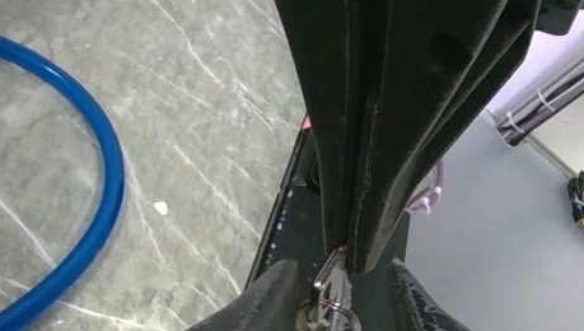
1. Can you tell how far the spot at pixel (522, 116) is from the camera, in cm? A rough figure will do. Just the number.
78
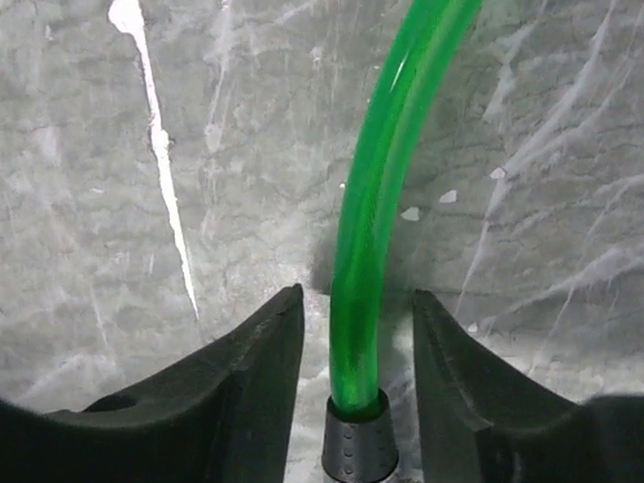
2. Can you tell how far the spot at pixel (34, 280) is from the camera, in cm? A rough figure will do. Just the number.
19
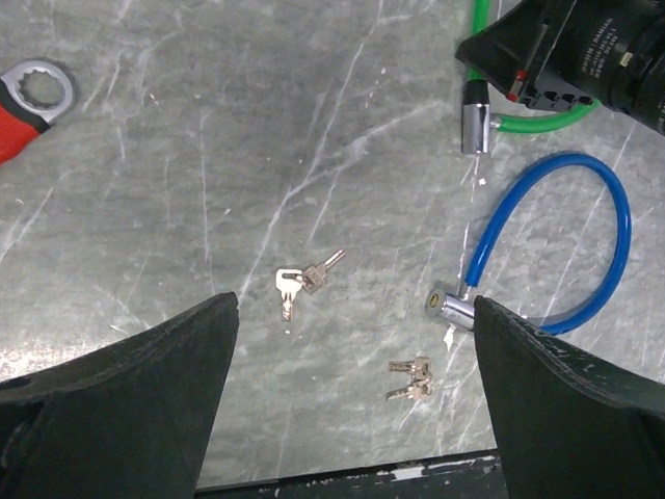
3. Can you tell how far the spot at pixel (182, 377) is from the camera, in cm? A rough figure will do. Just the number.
11
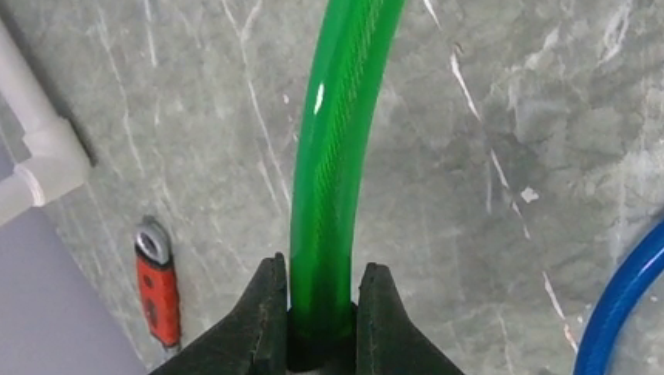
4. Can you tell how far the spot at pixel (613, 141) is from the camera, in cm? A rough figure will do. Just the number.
23
